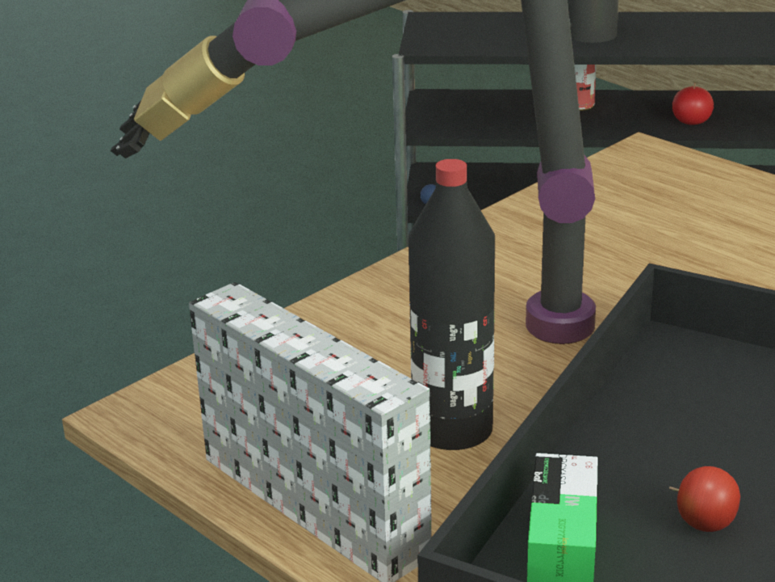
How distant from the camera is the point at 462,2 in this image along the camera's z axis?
483.3 cm

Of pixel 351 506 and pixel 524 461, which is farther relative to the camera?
pixel 524 461

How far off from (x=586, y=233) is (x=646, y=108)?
29.08 inches

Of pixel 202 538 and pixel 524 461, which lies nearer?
pixel 524 461

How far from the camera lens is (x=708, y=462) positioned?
4.723 ft

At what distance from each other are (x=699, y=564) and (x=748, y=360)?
1.232 ft

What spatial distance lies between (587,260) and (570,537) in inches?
26.13

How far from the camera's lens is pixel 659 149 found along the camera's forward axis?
2.144m

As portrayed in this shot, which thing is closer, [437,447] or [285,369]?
[285,369]

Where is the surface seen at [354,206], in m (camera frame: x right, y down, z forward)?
(-0.087, -0.224, 3.683)

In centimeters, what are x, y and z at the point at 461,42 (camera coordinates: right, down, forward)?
(13.1, -43.9, 245.5)

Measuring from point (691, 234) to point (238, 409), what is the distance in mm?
786

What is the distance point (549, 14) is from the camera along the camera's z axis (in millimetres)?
1474

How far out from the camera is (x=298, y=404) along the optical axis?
129.2cm

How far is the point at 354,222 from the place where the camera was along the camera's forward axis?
3599mm

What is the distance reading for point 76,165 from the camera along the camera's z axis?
13.016 feet

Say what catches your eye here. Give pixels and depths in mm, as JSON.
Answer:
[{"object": "bottle", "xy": [453, 310], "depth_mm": 1392}]

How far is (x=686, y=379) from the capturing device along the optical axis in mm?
1577
